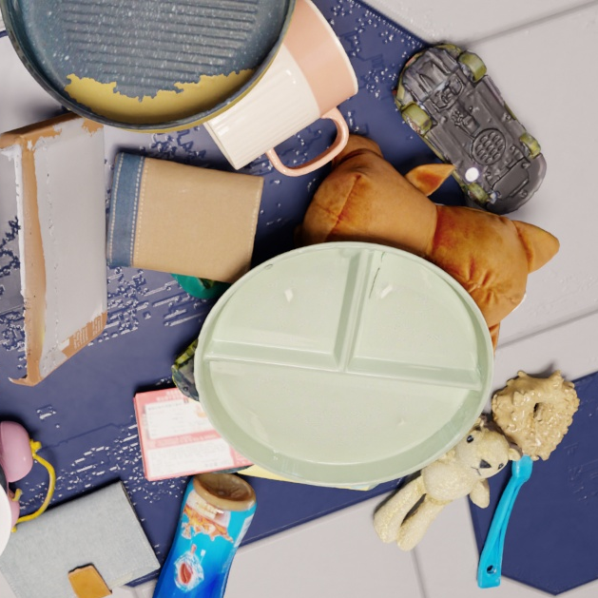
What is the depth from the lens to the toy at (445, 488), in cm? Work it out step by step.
Edge pixels: (383, 542), (504, 436)
Actual span across the view ≈ 15.2 cm
Span in pixels = sqrt((504 - 383)^2 + (542 - 436)^2) = 161 px
Focal length ≈ 870 px
Distance from the camera = focal length * actual span / span in pixels = 870 * 15.2 / 161 = 82.1 cm
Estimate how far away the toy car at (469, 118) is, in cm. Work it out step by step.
Edge pixels: (414, 53), (529, 199)
Actual span across the view ≈ 15.0 cm
Span in pixels = sqrt((529 - 414)^2 + (199 - 53)^2) = 186 px
Distance from the camera = focal length * actual span / span in pixels = 870 * 15.0 / 186 = 70.2 cm
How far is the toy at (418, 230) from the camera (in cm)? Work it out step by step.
Edge pixels: (319, 184), (525, 295)
Actual span across the view ≈ 18.7 cm
Span in pixels = sqrt((525 - 319)^2 + (295 - 184)^2) = 234 px
Distance from the camera = focal length * actual span / span in pixels = 870 * 18.7 / 234 = 69.5 cm
